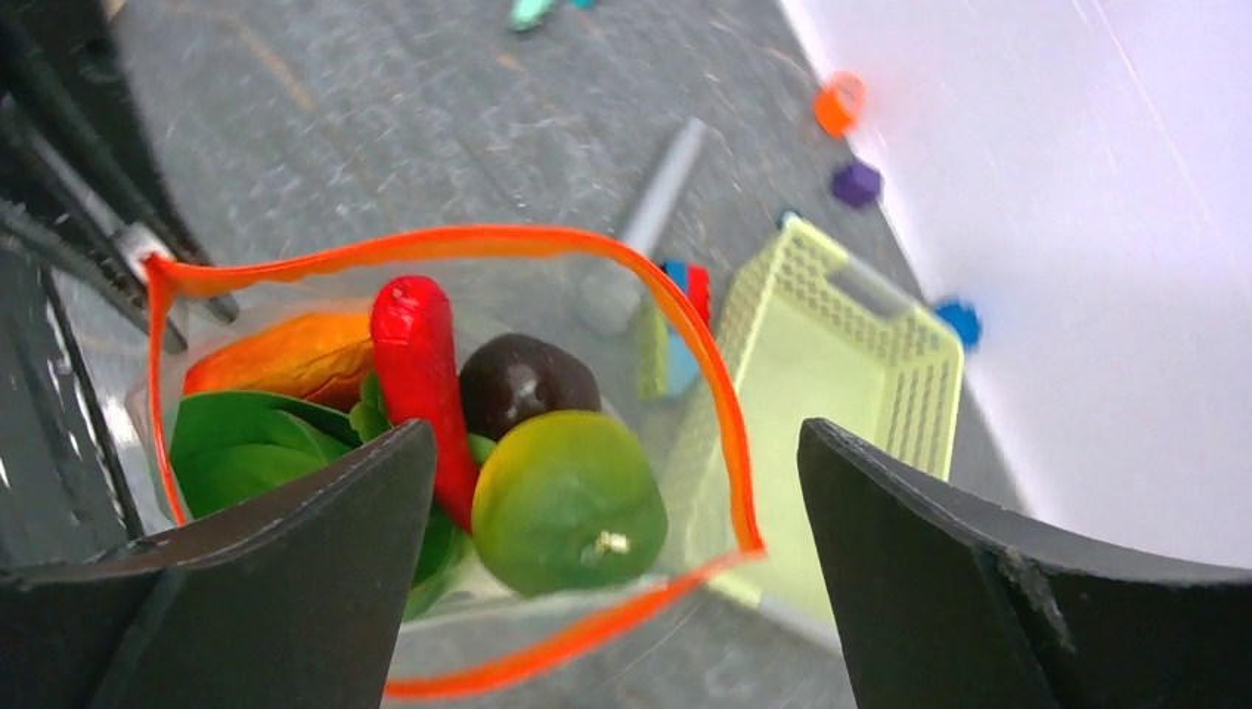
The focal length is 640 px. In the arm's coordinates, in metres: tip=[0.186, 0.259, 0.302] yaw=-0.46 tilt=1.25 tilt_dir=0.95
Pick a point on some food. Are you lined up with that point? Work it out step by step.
Food: pixel (572, 523)
Going straight down, the gripper lands at: (509, 475)
Error right in the image ≈ 0.021 m
Error up in the image ≈ -0.016 m
Image right, in the arm's axes = (cos(yaw), sin(yaw)) = (cos(-0.46), sin(-0.46)) = (0.896, -0.444)
Image up, in the arm's axes = (-sin(yaw), cos(yaw)) = (0.444, 0.896)
Move = error right × image right + error up × image up = 0.021 × (0.896, -0.444) + (-0.016) × (0.444, 0.896) = (0.012, -0.024) m
Goal = tip + move = (0.186, 0.259) + (0.012, -0.024) = (0.198, 0.235) m
Length of the move = √(0.012² + (-0.024)²) = 0.027 m
Lined up (within 0.02 m)? 0.027 ≥ 0.02, so no
